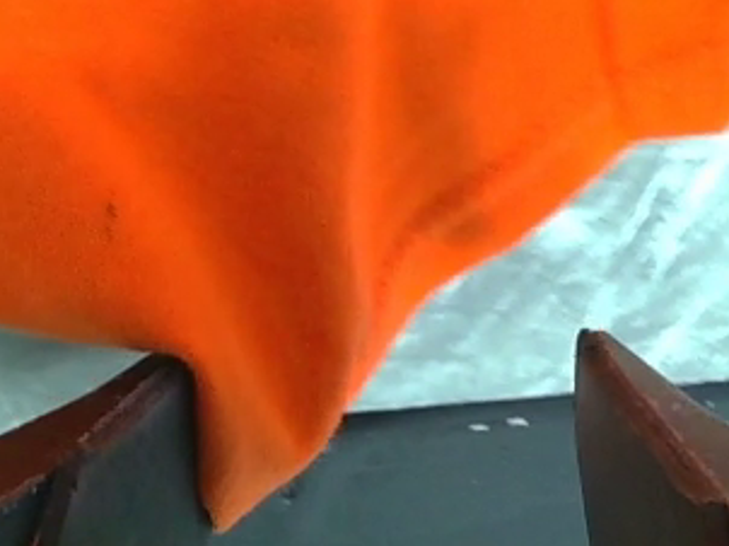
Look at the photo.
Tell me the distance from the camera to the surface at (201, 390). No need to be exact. around 13 centimetres
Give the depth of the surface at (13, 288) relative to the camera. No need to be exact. around 14 centimetres
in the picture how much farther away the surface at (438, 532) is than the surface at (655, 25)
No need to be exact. around 8 centimetres
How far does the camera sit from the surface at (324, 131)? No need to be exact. around 14 centimetres
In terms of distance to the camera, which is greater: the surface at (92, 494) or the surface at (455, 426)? the surface at (455, 426)
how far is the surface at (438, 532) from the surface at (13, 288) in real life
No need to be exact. around 13 centimetres
